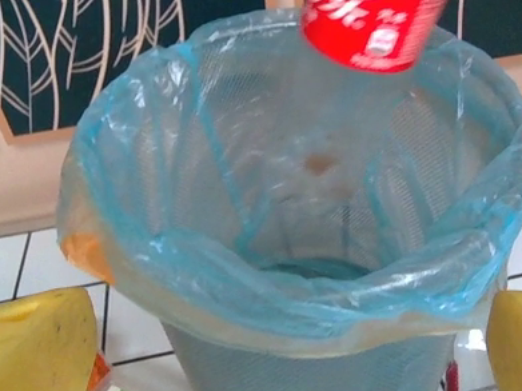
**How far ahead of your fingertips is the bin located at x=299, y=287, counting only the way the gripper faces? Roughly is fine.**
9 centimetres.

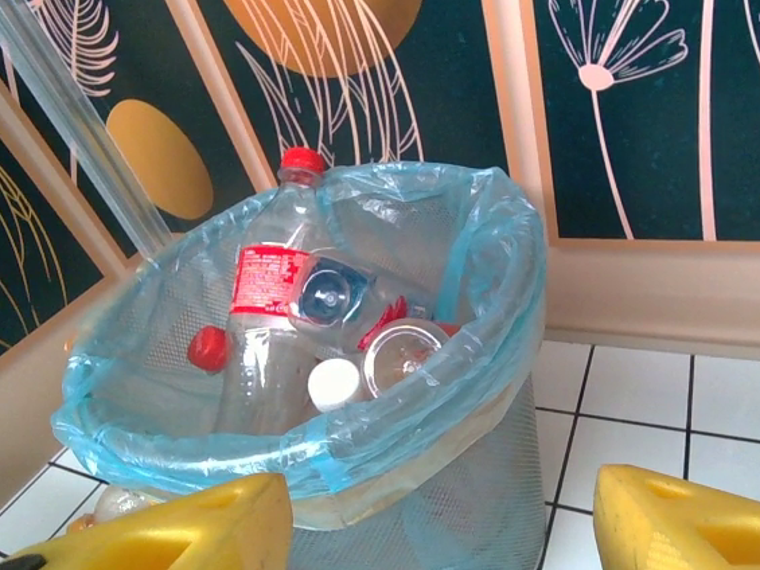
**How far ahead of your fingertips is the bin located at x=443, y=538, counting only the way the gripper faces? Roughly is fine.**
13 centimetres.

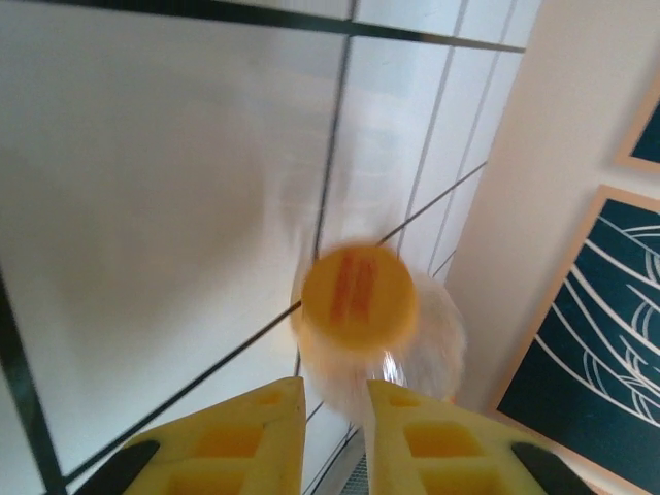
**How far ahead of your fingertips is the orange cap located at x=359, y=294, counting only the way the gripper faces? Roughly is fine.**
4 centimetres.

